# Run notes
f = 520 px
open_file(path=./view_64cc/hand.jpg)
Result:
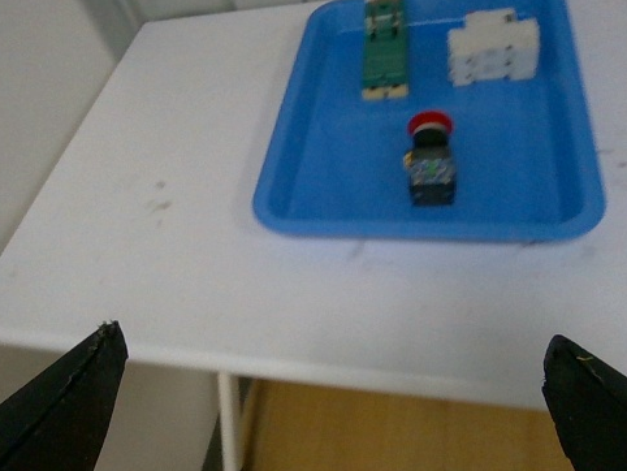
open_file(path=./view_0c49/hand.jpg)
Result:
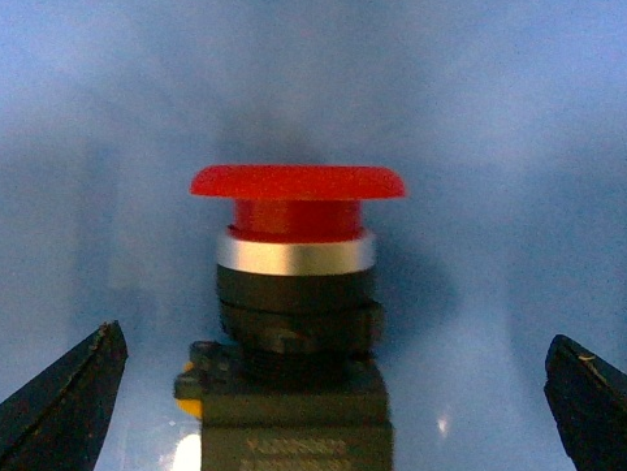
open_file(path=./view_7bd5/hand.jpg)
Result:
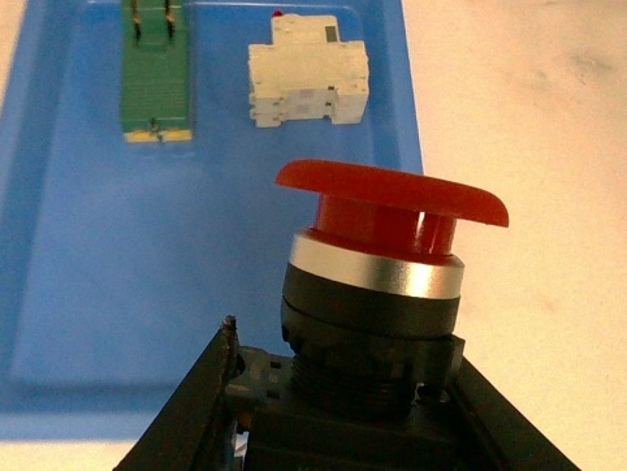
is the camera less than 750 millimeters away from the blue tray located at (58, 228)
yes
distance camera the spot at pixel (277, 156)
345 millimeters
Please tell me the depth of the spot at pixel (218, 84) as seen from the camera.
360 millimeters
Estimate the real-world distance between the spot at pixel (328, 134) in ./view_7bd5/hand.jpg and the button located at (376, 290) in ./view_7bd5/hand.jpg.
289 millimeters
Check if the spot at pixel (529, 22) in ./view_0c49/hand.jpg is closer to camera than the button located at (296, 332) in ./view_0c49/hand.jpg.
no
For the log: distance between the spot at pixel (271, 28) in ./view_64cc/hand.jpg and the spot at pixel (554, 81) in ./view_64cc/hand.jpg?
343 millimeters
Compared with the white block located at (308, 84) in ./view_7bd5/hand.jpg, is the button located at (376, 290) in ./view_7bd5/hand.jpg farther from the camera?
no
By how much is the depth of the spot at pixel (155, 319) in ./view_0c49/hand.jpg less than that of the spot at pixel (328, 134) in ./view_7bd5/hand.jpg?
236 millimeters
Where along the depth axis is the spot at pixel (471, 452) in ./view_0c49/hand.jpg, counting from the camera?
129 millimeters
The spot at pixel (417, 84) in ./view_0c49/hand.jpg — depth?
124 millimeters
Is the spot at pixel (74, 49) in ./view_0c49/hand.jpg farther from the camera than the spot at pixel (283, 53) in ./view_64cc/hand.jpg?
no
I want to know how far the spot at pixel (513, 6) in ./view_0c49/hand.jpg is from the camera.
126 millimeters
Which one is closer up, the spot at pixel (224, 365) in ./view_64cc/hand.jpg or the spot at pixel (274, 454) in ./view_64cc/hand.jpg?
the spot at pixel (224, 365) in ./view_64cc/hand.jpg
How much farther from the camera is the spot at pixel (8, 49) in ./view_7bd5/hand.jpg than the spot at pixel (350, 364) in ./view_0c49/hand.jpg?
259 millimeters
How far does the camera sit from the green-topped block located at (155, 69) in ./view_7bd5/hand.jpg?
326 millimeters
